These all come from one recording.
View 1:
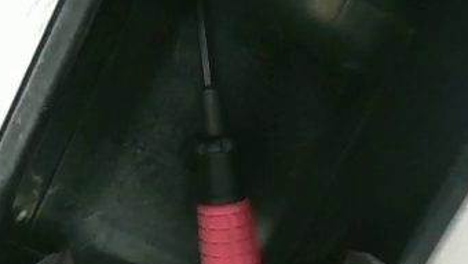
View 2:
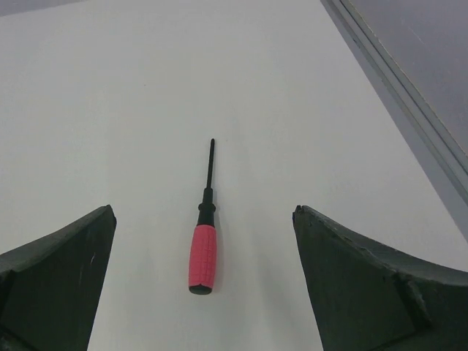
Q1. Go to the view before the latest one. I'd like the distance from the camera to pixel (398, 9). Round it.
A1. 22 cm

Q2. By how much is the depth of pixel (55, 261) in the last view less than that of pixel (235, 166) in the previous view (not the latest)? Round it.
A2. 13 cm

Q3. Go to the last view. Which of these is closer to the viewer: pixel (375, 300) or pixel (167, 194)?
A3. pixel (375, 300)

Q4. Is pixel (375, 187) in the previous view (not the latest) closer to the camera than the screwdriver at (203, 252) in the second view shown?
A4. yes

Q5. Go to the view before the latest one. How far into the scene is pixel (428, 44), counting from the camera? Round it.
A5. 21 cm

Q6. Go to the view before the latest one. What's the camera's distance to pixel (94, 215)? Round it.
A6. 23 cm

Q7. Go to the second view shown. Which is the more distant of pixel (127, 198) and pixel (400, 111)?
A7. pixel (400, 111)

